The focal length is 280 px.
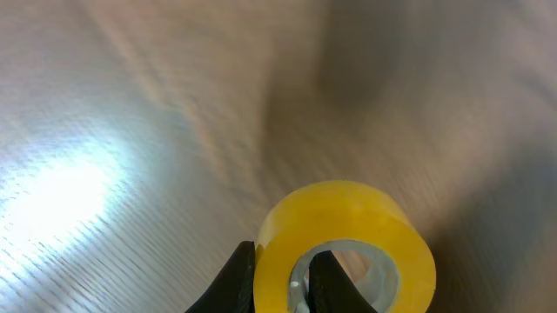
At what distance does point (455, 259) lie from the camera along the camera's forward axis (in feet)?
0.872

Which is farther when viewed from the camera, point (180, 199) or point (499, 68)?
point (499, 68)

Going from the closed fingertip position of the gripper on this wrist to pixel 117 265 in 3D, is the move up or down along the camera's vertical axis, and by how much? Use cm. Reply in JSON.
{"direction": "down", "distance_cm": 3.8}

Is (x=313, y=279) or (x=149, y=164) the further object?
(x=149, y=164)

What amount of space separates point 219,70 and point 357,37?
10.0 cm

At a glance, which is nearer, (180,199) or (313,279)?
(313,279)

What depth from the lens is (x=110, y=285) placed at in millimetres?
187

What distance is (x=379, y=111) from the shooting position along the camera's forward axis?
0.709 feet

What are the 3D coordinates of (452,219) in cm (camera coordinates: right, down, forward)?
(15.7, 5.7, 25.6)

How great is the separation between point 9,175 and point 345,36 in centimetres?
22.6

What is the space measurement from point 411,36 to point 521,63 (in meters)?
0.116

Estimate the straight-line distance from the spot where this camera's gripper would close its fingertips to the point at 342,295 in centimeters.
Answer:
3.7

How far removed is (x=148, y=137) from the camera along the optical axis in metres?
0.177

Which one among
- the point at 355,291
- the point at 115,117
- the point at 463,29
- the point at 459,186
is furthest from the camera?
the point at 459,186

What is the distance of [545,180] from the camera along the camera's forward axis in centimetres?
27.8

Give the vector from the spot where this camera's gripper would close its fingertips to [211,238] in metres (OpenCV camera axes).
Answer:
(-0.048, 0.024, 0.104)

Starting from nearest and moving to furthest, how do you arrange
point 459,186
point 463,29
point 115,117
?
point 115,117
point 463,29
point 459,186

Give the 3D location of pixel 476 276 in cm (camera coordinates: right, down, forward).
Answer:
(19.4, 11.9, 27.8)

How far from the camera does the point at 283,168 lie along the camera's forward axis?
204 millimetres

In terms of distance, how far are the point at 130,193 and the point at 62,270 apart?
0.215ft

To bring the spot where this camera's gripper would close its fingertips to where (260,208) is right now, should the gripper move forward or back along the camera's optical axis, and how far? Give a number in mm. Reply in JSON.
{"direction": "forward", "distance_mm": 110}

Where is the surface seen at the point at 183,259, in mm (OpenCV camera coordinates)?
(-69, 72, 197)

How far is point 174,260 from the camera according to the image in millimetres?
195

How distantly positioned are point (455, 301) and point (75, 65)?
36.8 cm

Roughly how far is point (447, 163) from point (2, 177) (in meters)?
0.315

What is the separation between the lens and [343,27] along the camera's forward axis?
0.645 ft

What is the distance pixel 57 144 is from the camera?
0.540 feet
